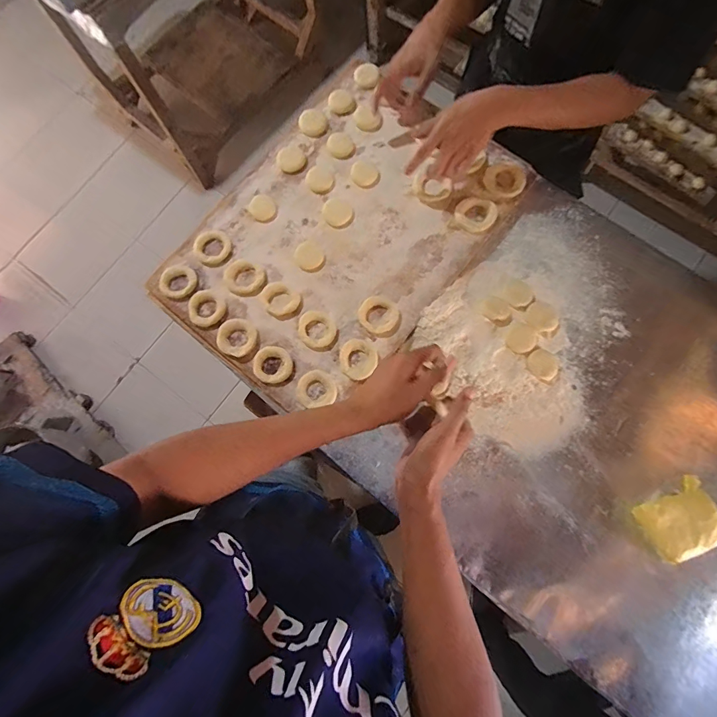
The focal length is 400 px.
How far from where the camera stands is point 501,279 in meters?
0.694

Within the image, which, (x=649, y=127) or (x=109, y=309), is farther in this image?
(x=109, y=309)

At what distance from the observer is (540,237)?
2.318 ft

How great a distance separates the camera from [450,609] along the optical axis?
0.420 m

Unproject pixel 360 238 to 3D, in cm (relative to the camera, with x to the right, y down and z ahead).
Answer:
(0.3, -20.9, 69.5)

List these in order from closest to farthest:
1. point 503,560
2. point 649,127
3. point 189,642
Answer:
point 189,642
point 503,560
point 649,127

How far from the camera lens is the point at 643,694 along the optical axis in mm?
569

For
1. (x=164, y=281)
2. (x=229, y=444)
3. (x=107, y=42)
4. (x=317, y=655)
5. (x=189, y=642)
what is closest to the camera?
(x=189, y=642)

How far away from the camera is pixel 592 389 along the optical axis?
25.61 inches

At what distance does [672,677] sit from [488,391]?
47.5cm

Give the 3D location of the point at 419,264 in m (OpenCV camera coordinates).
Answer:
(0.106, -0.164, 0.693)

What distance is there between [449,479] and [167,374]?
144.3cm

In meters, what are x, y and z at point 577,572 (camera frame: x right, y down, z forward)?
(0.326, 0.319, 0.591)

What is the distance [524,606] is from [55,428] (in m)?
1.588

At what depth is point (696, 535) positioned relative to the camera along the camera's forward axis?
1.855ft

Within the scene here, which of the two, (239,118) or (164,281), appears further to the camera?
(239,118)

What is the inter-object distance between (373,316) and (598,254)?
1.341ft

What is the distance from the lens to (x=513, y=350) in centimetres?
65.5

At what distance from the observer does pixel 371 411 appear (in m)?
0.478

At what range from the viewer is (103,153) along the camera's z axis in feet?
6.292

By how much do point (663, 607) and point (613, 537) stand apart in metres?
0.121

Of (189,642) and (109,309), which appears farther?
(109,309)

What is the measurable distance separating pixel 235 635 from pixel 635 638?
628 millimetres
